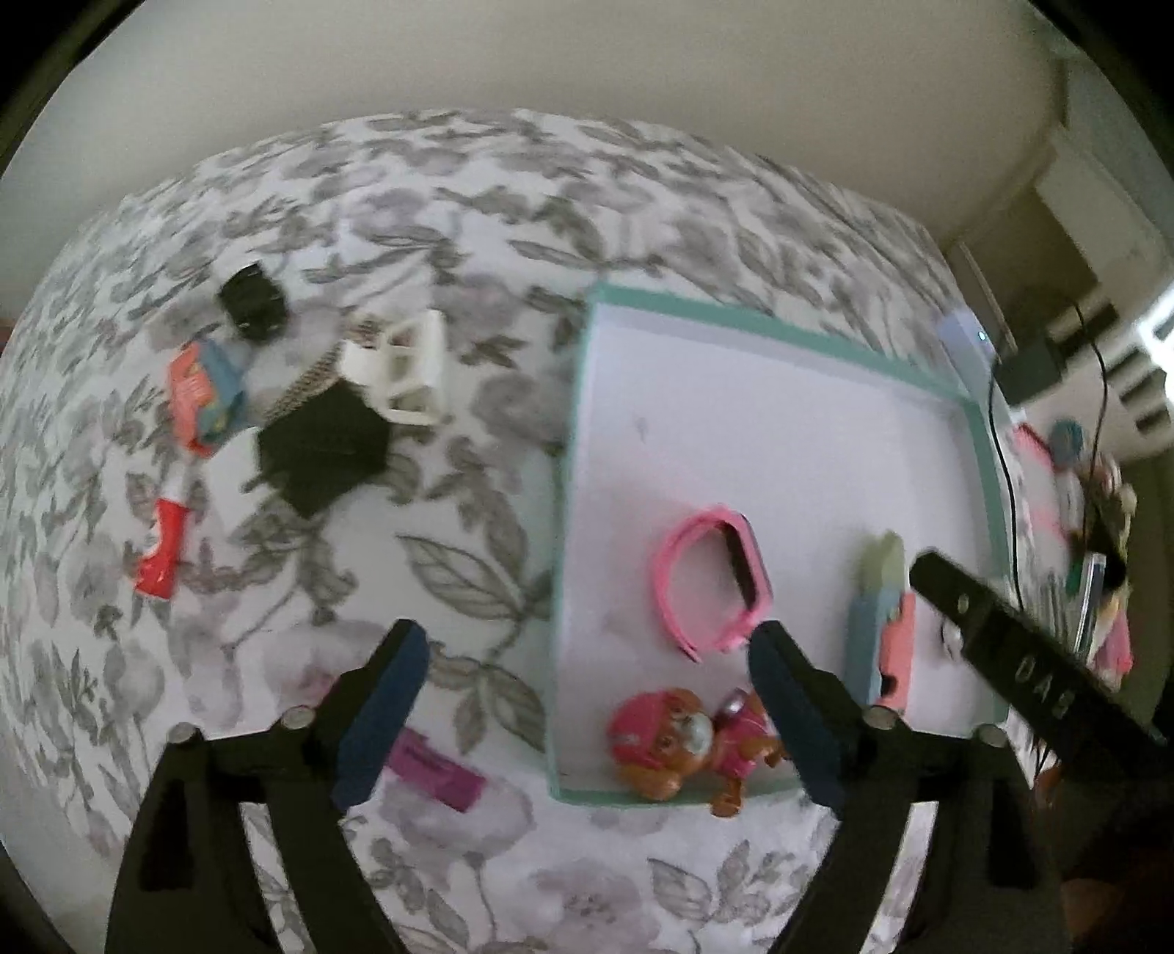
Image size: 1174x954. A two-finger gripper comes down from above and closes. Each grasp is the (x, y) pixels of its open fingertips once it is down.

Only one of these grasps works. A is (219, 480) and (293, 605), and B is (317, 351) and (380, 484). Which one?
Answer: B

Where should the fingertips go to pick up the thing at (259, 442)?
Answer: [[266, 391], [360, 499]]

